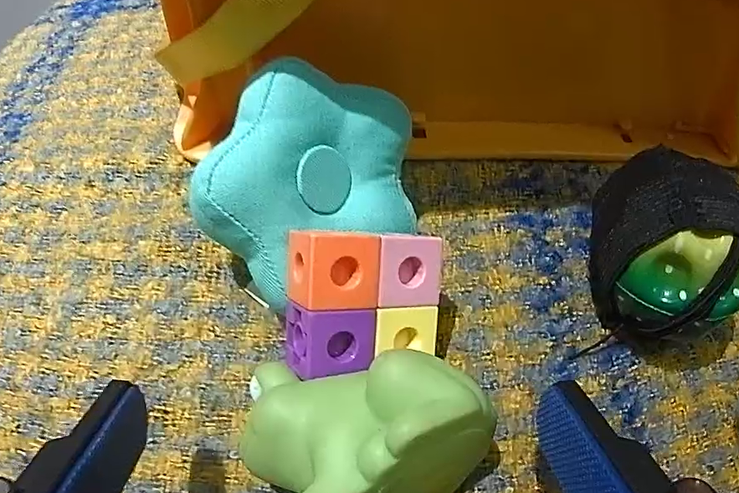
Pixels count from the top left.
Prompt: Turn the image a quarter turn counterclockwise. Which of the light green frog toy at (372, 449) or the teal plush flower at (312, 150) would then be further right?
Response: the light green frog toy

Prompt: For which would a laser rangefinder at the camera measure a longer light flight time: the light green frog toy at (372, 449) or the teal plush flower at (312, 150)?
Response: the teal plush flower

